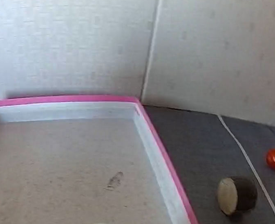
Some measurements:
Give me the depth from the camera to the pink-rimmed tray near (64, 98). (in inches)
~11.6 inches.

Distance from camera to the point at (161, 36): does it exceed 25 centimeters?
Yep.

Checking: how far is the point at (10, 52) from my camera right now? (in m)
~0.291 meters.

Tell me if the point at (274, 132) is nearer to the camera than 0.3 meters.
Nope.

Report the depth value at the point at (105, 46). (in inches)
~12.3 inches.

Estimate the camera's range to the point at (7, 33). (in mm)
~278 millimeters.

